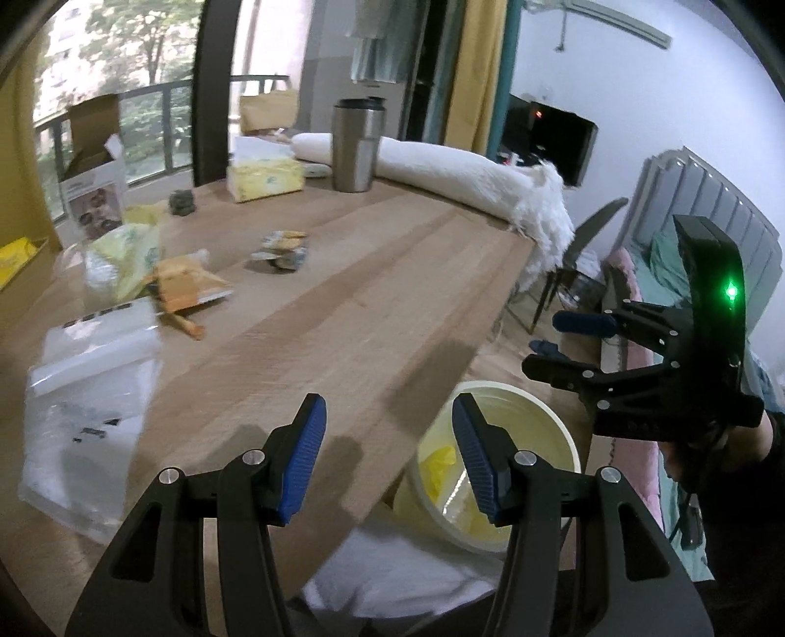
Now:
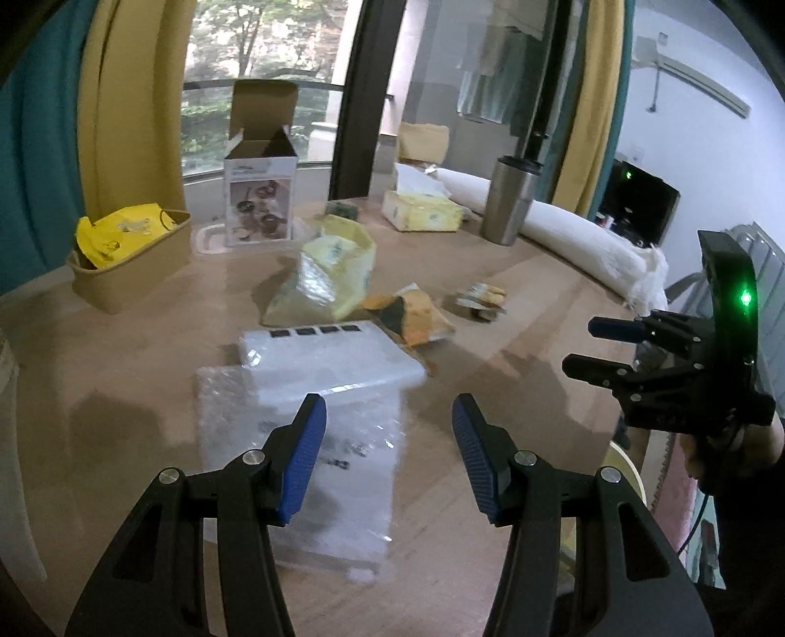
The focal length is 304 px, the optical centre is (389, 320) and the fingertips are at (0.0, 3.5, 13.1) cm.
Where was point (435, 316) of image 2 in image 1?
[198, 276]
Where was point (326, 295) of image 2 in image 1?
[109, 281]
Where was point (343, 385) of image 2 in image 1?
[79, 362]
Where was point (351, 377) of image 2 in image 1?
[87, 353]
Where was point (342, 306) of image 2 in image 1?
[124, 288]
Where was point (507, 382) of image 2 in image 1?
[290, 334]
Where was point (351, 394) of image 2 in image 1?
[88, 368]
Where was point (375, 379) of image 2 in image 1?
[107, 349]
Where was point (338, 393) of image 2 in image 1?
[75, 369]
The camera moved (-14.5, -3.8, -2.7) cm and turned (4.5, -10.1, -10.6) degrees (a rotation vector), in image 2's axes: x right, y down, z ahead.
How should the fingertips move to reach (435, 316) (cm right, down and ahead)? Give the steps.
Same point in image 1: (198, 276)
Lens distortion: too large to triangulate
Depth ≈ 25.8 cm
Right of the camera = (x - centre x) * depth / focal length = (435 - 389) * 25.8 / 304 = 3.9 cm
Down from the camera = (y - centre y) * depth / focal length = (316 - 320) * 25.8 / 304 = -0.3 cm
From the fingertips = (right, down, depth) - fingertips = (3.9, -0.3, 25.8) - (0.0, 3.5, 13.1) = (3.9, -3.8, 12.7) cm
Would closing now pinch that exact spot? no
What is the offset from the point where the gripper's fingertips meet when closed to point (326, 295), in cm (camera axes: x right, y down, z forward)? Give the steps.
Same point in image 1: (109, 281)
Lens distortion: too large to triangulate
Depth ≈ 24.1 cm
Right of the camera = (x - centre x) * depth / focal length = (326 - 389) * 24.1 / 304 = -5.0 cm
Down from the camera = (y - centre y) * depth / focal length = (295 - 320) * 24.1 / 304 = -2.0 cm
From the fingertips = (right, down, depth) - fingertips = (-5.0, -2.0, 24.1) - (0.0, 3.5, 13.1) = (-5.0, -5.5, 11.0) cm
Would closing now pinch that exact spot? no
